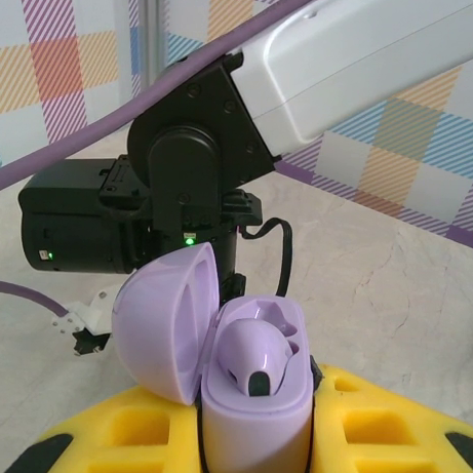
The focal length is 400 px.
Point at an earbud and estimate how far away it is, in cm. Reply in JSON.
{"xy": [254, 350], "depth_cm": 6.9}
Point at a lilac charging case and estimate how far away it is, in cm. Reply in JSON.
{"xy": [172, 339], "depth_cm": 6.4}
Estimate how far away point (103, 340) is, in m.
0.301
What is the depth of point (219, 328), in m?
0.083
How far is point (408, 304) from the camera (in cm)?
50.6
